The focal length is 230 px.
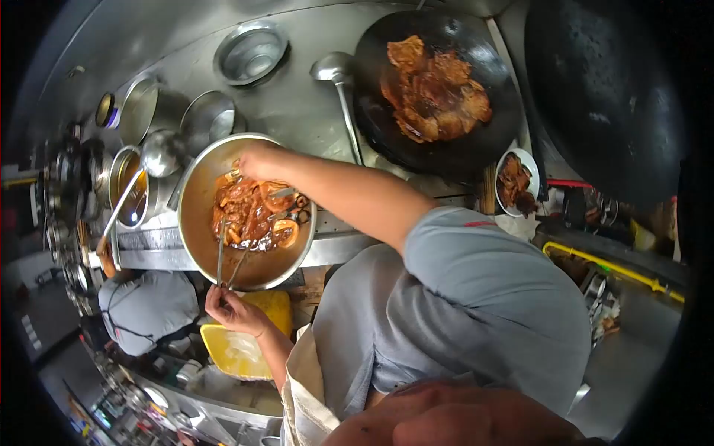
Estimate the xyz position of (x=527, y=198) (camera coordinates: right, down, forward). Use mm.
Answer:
(611, -44, 594)

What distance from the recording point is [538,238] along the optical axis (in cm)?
132.2

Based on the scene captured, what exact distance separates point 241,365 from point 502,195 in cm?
142.9

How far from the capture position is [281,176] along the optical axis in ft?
1.093

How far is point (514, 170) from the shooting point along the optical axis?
1.925 feet

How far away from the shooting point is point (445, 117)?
51.9 cm

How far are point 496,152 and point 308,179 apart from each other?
0.578 meters

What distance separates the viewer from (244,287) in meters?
0.458

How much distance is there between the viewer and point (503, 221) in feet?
2.910

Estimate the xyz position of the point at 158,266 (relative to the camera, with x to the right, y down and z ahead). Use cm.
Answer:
(-73.3, 21.0, 64.1)

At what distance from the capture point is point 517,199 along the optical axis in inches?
24.41

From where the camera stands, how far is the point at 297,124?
603 mm

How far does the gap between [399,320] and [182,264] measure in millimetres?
731

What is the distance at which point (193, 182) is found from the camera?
0.478 m

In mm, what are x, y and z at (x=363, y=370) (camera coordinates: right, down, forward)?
(16, 164, 194)
